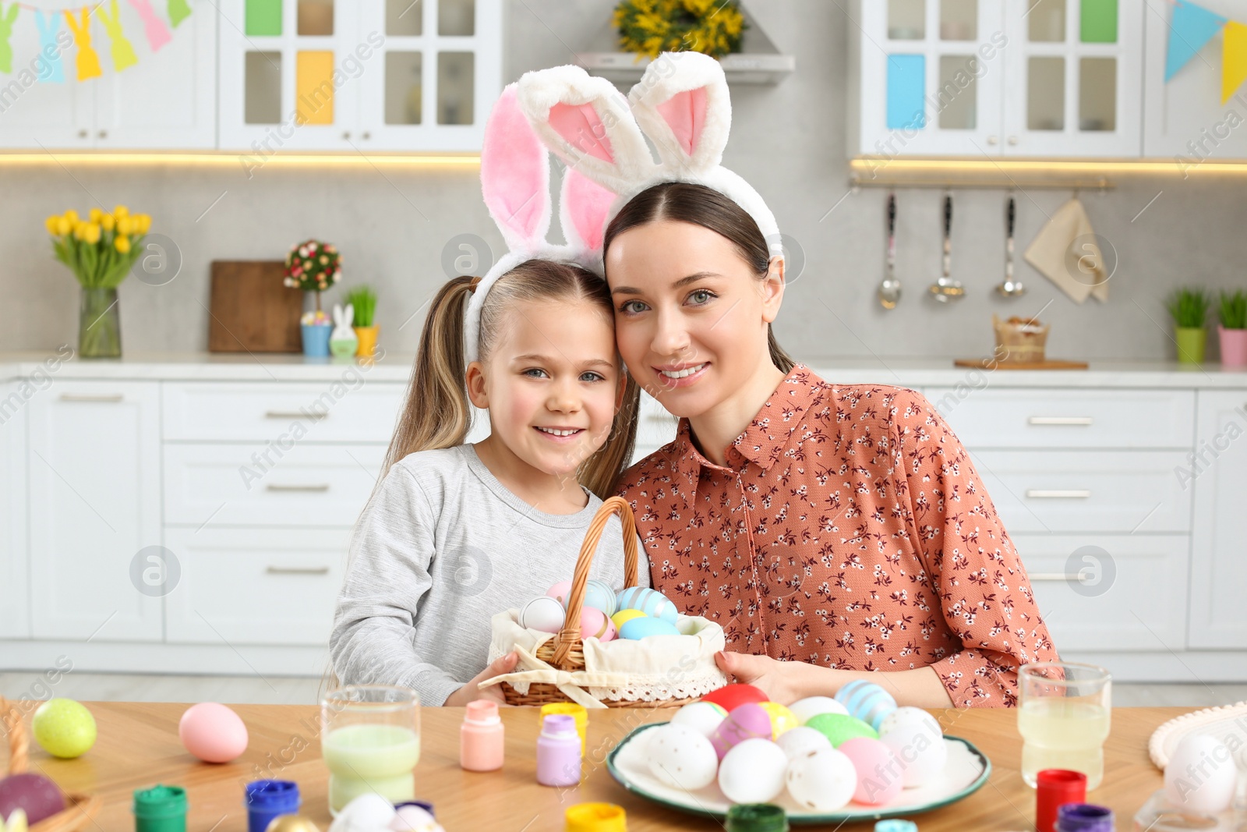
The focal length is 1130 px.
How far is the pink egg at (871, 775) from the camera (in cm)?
83.8
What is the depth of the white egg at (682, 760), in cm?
86.2
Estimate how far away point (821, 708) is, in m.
0.953
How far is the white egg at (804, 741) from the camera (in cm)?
85.2
